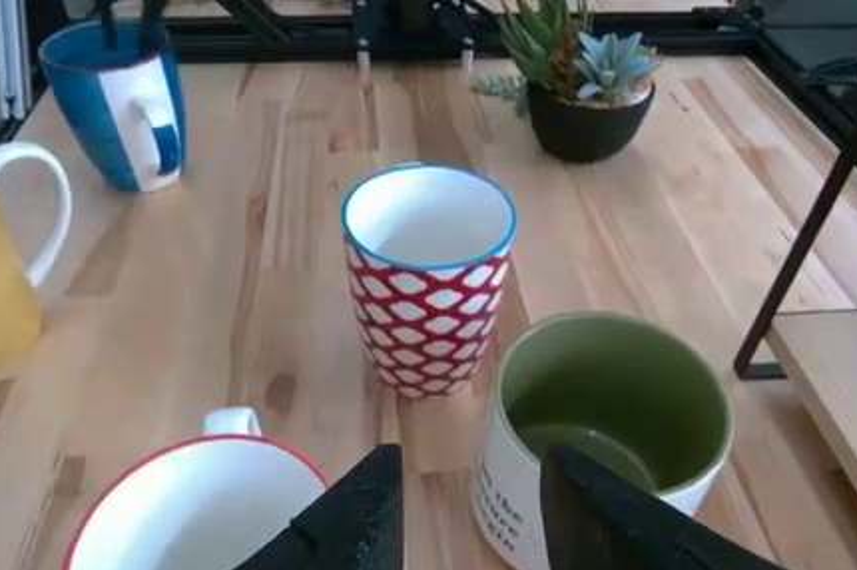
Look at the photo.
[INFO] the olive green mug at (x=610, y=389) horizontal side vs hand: Right.
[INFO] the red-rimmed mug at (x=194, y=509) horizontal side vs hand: Left.
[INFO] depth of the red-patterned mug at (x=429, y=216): 13.7 inches.
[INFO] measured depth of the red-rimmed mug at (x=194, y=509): 9.2 inches.
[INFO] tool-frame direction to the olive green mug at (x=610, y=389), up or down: Down.
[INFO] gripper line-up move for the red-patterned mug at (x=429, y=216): 0.1 inches left; 0.3 inches up.
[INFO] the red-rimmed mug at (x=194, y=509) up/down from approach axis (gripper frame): 3.0 inches down.
